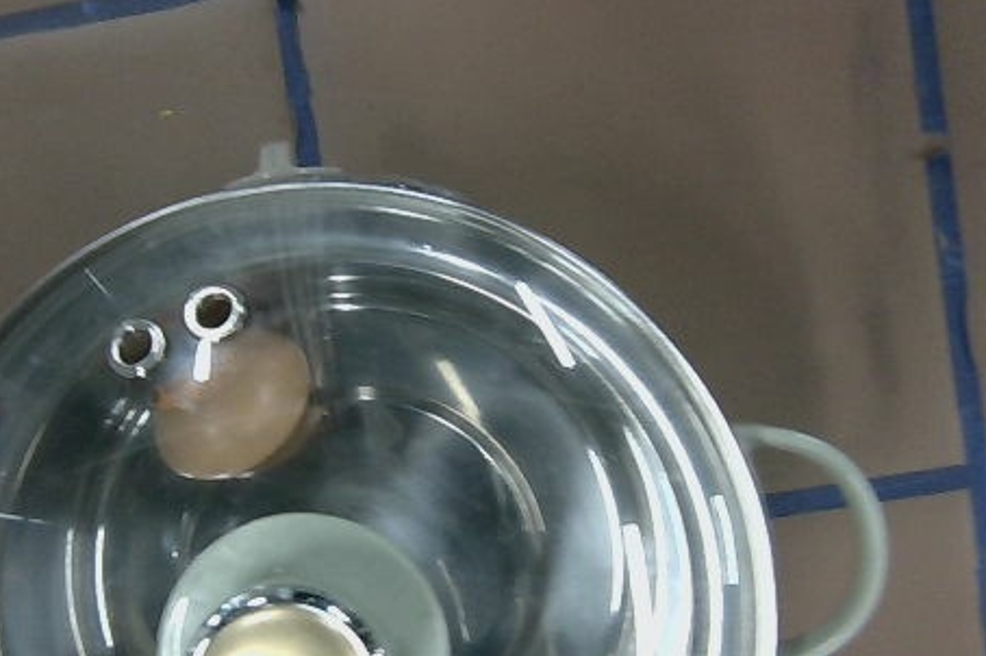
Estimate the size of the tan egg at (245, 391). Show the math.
Physical size ≈ 5.8 cm
Edge pixels: (173, 471), (290, 342)
Size in pixels = sqrt((290 - 173)^2 + (471 - 342)^2) = 174 px
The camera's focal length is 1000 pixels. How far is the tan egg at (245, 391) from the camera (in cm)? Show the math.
Distance = focal length * physical size / size in pixels = 1000 * 5.8 / 174 = 33.3 cm
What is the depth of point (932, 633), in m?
0.397
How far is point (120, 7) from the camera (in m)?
0.395
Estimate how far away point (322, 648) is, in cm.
20.8
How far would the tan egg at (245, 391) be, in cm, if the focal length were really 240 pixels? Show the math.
Distance = focal length * physical size / size in pixels = 240 * 5.8 / 174 = 8.0 cm
